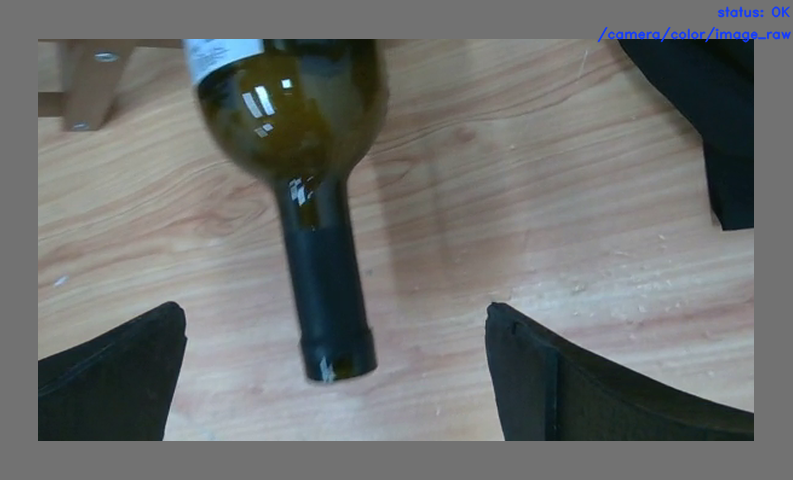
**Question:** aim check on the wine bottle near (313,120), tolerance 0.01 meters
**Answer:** no

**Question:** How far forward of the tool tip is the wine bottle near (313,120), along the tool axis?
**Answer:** approximately 0.067 meters

